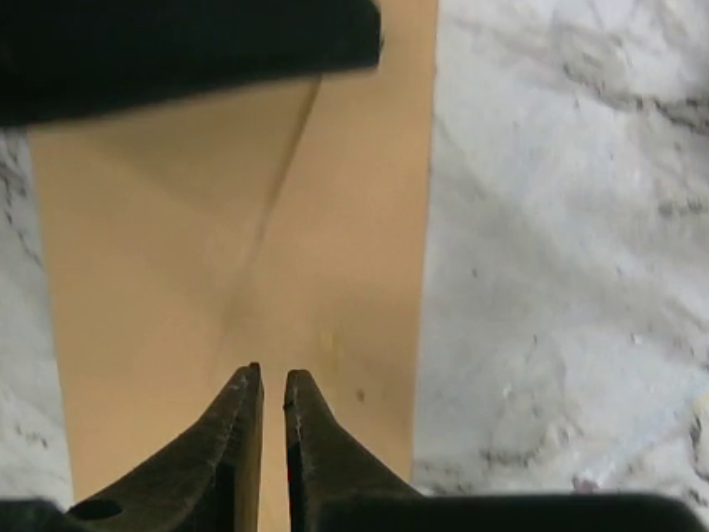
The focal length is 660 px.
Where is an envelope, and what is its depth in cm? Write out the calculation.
Pixel: (246, 230)
Endpoints: (53, 294), (420, 316)
Size in the image = sqrt((420 - 53)**2 + (316 - 294)**2) = 368 px
True size ~ 10.9 cm
Distance = focal length * true size / size in the image = 660 * 10.9 / 368 = 19.5 cm
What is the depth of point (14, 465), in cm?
22.3
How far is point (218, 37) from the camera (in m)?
0.104
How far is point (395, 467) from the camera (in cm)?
19.9
